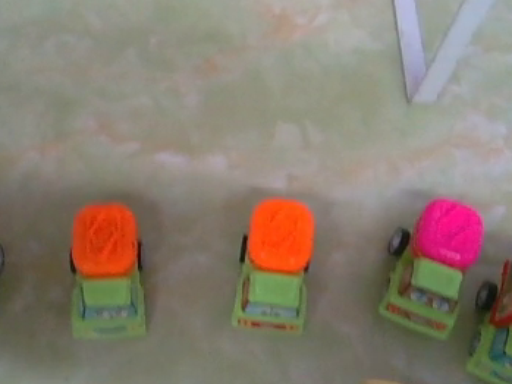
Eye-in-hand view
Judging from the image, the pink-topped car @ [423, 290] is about 6 centimetres long.
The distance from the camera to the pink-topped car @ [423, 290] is 22 centimetres.
